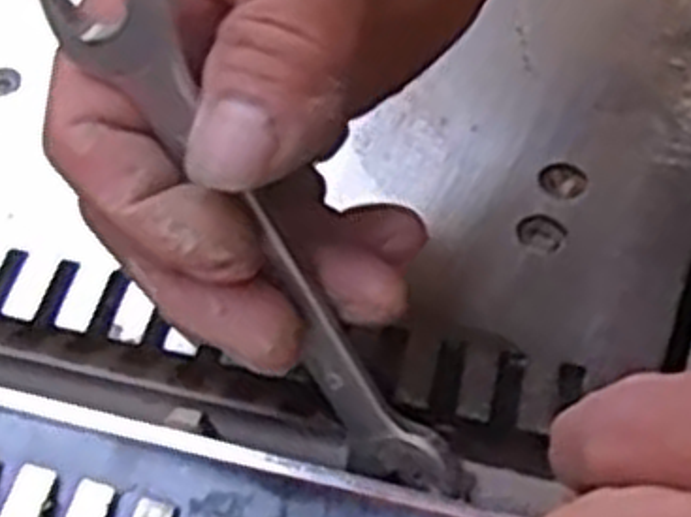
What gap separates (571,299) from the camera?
324mm

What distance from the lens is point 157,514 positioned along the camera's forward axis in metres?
0.282

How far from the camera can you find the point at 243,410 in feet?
1.006

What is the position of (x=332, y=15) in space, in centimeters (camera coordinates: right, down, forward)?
(-0.3, -4.5, 23.8)

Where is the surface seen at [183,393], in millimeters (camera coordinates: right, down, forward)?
(-39, 32, 309)

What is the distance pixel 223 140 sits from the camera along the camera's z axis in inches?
9.51

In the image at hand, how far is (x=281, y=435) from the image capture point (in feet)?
0.995

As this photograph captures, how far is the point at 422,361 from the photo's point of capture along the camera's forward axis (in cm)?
31.0

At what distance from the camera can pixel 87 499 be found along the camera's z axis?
11.16 inches

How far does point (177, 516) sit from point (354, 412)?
4.5 cm

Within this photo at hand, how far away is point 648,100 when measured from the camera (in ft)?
1.209

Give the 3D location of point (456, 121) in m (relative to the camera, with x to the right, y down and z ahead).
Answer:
(0.030, -0.038, 0.362)

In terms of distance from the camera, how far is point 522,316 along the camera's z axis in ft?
1.057
